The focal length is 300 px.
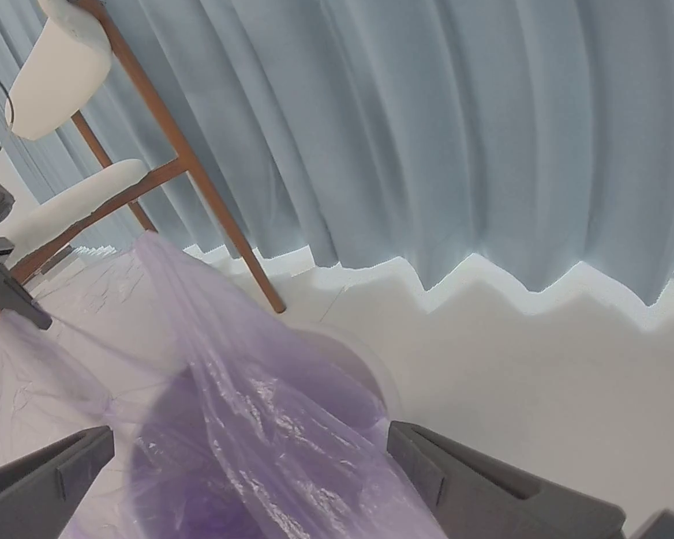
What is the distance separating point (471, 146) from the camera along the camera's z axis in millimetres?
486

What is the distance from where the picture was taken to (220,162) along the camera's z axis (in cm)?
64.3

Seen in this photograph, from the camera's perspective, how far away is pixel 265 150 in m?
0.64

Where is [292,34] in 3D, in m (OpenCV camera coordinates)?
(-0.049, -0.384, 0.416)

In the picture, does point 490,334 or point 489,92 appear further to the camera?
point 490,334

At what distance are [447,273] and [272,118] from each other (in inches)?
17.13

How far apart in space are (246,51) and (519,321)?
2.112ft

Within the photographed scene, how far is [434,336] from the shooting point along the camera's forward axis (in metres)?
0.52

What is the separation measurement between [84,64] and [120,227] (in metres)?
1.18

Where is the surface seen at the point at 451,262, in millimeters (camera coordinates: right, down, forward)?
(221, -14, 579)

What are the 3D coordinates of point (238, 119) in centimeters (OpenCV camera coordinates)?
(-19.8, -33.1, 58.6)

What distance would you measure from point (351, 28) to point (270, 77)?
0.516 feet

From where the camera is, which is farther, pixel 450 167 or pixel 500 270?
pixel 500 270

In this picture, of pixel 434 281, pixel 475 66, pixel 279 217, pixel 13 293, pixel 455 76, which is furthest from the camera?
pixel 279 217

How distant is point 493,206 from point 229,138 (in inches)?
21.54

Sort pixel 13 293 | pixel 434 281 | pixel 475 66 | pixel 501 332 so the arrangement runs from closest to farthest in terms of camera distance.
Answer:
pixel 13 293, pixel 475 66, pixel 501 332, pixel 434 281

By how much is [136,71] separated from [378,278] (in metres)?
0.62

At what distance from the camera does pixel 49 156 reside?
110.9 centimetres

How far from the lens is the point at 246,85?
1.548 ft

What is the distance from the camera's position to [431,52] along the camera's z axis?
16.00 inches

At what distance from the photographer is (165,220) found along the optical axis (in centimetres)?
98.6

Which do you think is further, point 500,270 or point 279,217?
point 279,217

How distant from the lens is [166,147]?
2.516 ft
